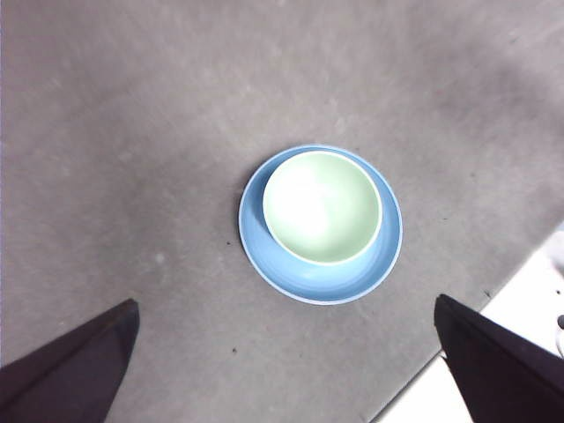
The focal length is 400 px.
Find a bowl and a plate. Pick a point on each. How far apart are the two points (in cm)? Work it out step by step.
Bowl: pixel (323, 207), depth ≈ 50.1 cm
Plate: pixel (344, 282), depth ≈ 47.4 cm
Difference in the image plane ≈ 9.2 cm
Depth difference = 50.1 - 47.4 = 2.7 cm
Total distance = √(difference in the image plane² + depth difference²) = √(9.2² + 2.7²) = 9.6 cm
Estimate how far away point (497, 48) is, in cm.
63.1
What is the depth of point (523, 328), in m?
0.490
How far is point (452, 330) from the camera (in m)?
0.109
